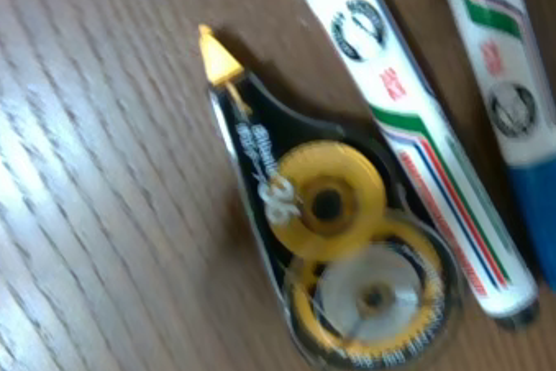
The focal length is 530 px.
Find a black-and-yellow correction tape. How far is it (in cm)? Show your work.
Location: (361, 266)
Endpoints: (250, 216), (394, 161)
Size in pixels = √((394 − 250)² + (216 − 161)²) = 154 px
True size ≈ 3.7 cm
Distance from the camera = focal length × true size ÷ size in pixels = 530 × 3.7 ÷ 154 = 12.7 cm
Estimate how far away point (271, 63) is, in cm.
13.0
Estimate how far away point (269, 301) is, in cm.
14.7
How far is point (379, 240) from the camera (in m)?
0.134
